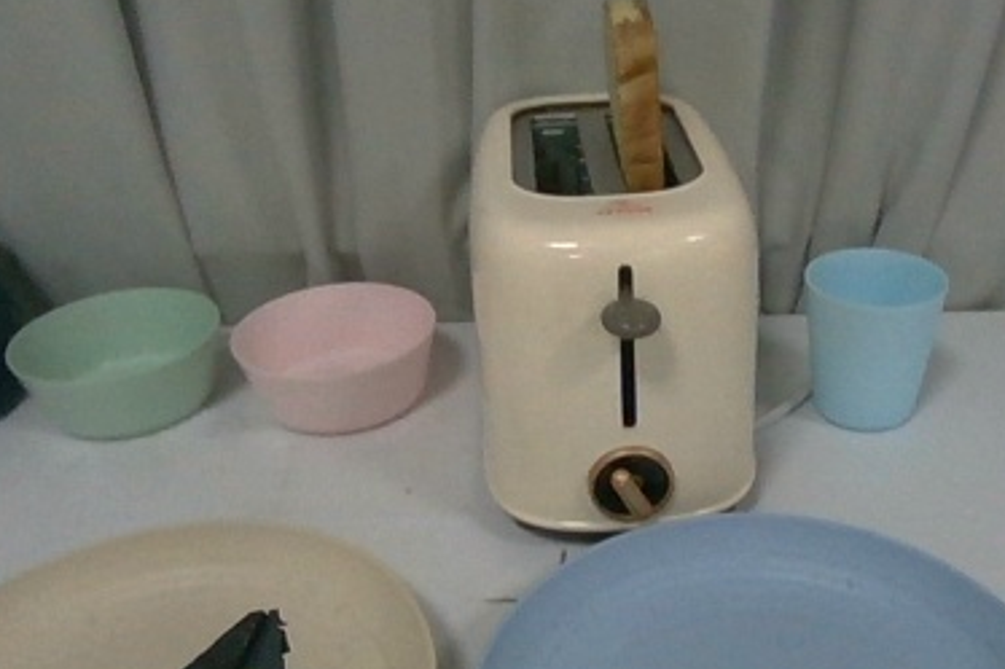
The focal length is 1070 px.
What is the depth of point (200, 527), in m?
0.487
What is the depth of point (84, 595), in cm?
46.6
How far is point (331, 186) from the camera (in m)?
0.649
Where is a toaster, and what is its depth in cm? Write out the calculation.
Position in the image: (616, 296)
Opposite edges: (474, 313), (756, 313)
Size in the image = 756 - 474 = 282 px
True size ≈ 12.6 cm
Depth = focal length × true size / size in the image = 1070 × 12.6 / 282 = 47.8 cm
